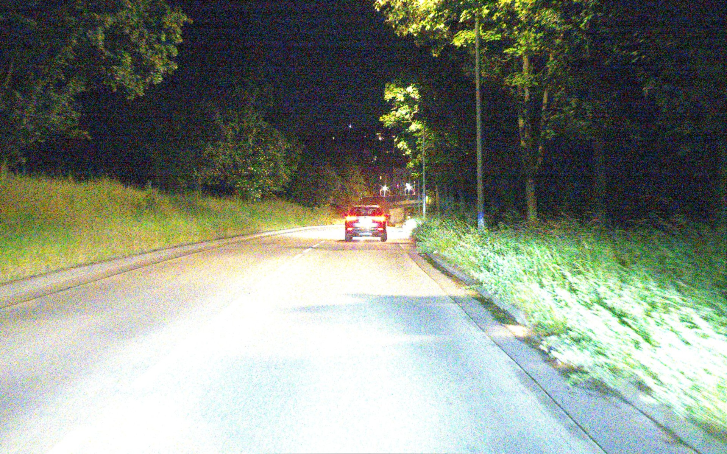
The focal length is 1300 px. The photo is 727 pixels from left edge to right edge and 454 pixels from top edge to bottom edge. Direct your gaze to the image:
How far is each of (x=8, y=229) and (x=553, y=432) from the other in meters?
14.8

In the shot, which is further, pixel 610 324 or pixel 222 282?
pixel 222 282

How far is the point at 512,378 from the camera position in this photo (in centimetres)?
1137

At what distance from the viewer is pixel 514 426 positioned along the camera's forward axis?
29.1 feet

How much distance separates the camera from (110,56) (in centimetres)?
3079

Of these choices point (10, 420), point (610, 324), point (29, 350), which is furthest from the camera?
point (29, 350)

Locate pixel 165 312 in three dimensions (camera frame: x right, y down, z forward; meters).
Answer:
(-2.65, 1.21, 17.54)

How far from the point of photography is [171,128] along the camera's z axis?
191 ft

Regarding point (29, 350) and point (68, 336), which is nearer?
point (29, 350)

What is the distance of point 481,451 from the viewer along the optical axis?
8.02m

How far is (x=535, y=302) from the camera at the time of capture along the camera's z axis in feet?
55.6

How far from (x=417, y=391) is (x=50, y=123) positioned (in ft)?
67.3

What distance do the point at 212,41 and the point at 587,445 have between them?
52.9 m

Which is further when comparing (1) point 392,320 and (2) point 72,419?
(1) point 392,320

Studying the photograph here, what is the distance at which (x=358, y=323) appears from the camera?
53.2 ft

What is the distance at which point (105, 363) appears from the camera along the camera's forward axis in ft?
39.6

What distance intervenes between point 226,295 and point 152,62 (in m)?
11.6

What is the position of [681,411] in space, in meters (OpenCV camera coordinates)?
(2.09, 1.22, 8.45)

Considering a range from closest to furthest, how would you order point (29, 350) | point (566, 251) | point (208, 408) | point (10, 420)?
point (10, 420) < point (208, 408) < point (29, 350) < point (566, 251)

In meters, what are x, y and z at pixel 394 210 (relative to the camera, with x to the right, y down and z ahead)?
(1.43, -0.48, 55.18)

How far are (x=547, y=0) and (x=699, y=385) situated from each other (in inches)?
718

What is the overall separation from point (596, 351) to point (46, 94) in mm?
19939

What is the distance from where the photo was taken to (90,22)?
2603 cm
